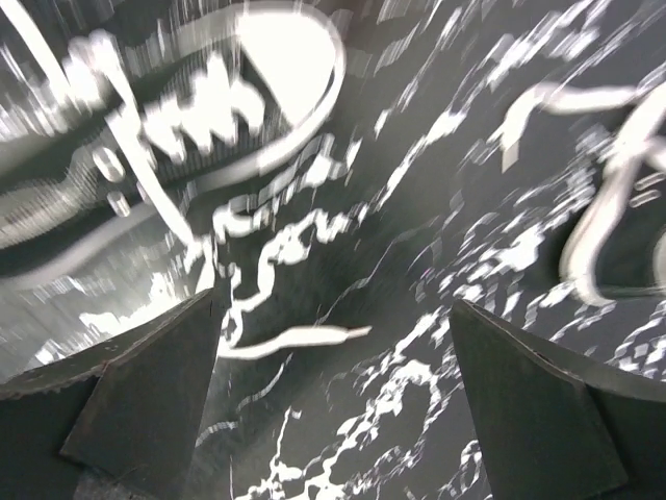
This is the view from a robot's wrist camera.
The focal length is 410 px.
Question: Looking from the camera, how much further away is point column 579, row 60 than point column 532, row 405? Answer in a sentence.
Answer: Along the optical axis, point column 579, row 60 is offset behind point column 532, row 405 by 0.280 metres.

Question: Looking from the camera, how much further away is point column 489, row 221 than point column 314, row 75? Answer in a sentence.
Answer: Along the optical axis, point column 489, row 221 is offset behind point column 314, row 75 by 0.084 metres.

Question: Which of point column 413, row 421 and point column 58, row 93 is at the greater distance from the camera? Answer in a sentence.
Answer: From the camera's viewpoint, the farther of point column 413, row 421 and point column 58, row 93 is point column 413, row 421.

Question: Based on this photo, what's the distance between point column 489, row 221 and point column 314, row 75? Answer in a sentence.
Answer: Going straight from point column 489, row 221 to point column 314, row 75 covers 0.186 metres.

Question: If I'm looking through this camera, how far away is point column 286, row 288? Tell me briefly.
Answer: Point column 286, row 288 sits 0.297 metres from the camera.

